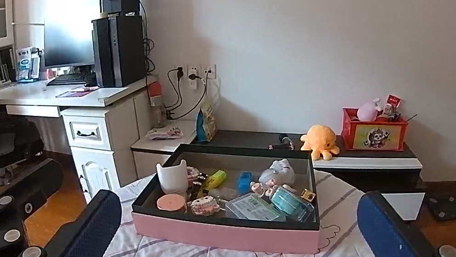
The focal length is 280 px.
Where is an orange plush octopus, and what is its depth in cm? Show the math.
Pixel: (320, 139)
Endpoints: (308, 130), (332, 156)
Size in the image = sqrt((332 - 308)**2 + (156 - 130)**2) = 35 px
True size ~ 17.3 cm
Distance from the camera = focal length * true size / size in the image = 280 * 17.3 / 35 = 138.4 cm
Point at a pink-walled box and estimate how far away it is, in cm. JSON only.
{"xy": [218, 231], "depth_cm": 37.7}
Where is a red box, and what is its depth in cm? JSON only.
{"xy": [376, 135], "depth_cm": 132.0}
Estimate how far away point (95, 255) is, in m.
0.09
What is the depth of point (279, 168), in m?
0.53
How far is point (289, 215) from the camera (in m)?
0.40
